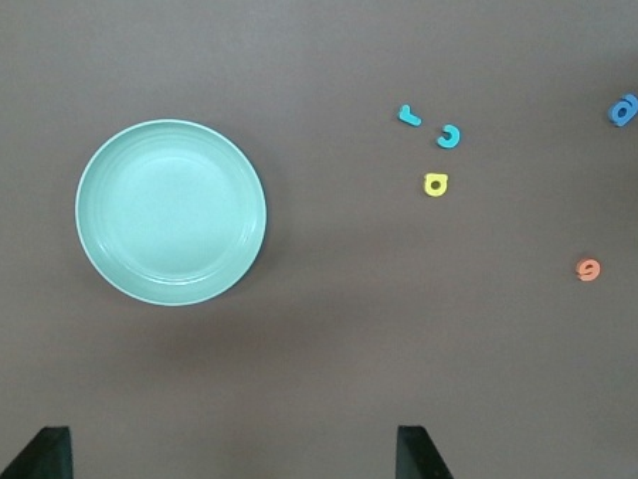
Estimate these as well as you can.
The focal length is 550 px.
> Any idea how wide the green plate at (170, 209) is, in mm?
About 198 mm.
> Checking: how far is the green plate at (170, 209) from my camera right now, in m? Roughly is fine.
About 0.60 m.
